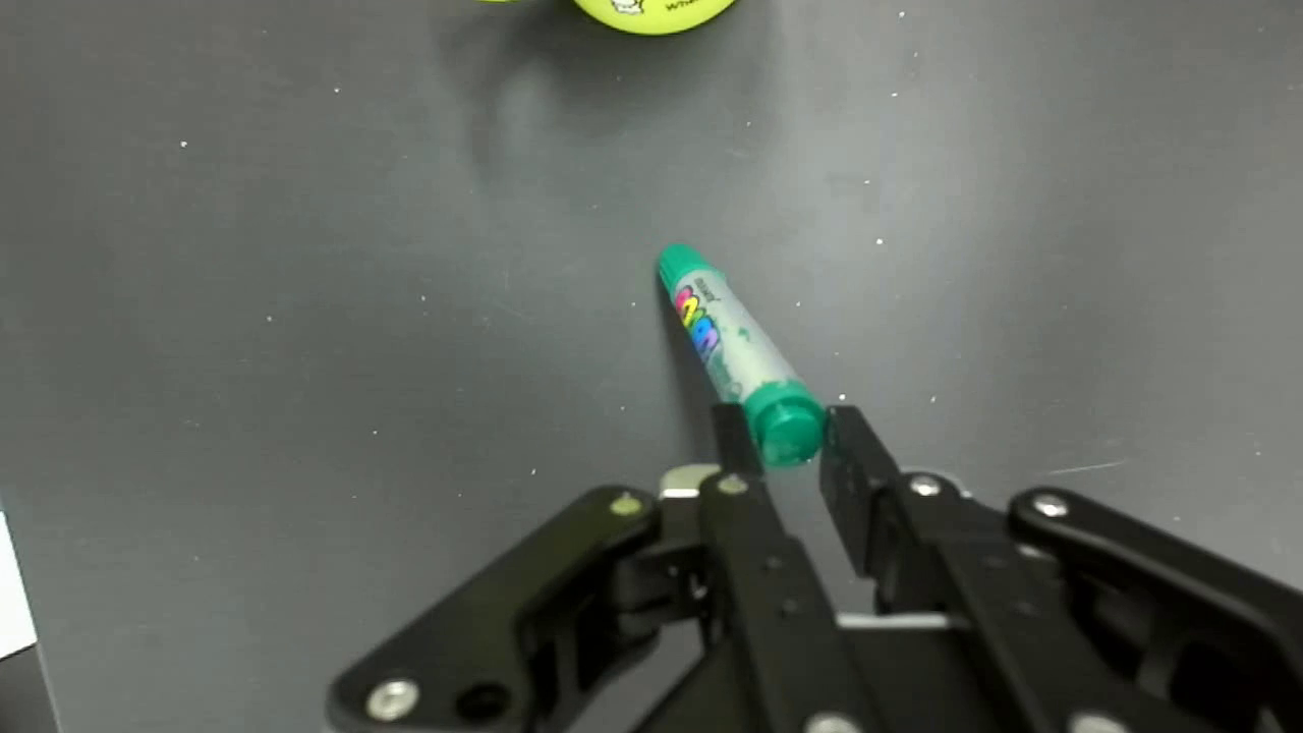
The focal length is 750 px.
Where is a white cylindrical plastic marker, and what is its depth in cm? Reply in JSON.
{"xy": [740, 342], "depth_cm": 20.0}
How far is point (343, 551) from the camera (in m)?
0.291
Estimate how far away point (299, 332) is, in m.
0.297
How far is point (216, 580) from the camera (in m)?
0.298
